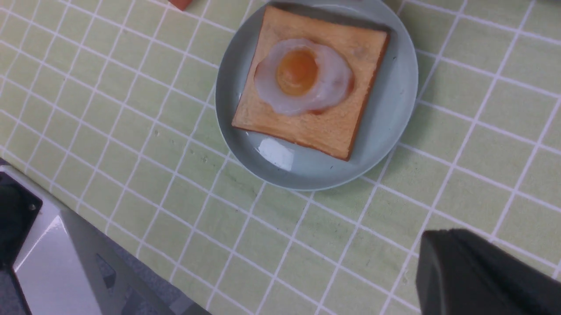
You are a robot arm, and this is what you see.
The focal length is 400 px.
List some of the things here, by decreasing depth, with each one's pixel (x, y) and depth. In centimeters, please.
fried egg: [296, 76]; 34.7 cm
light blue plate: [389, 108]; 34.4 cm
toast bread slice: [333, 131]; 34.2 cm

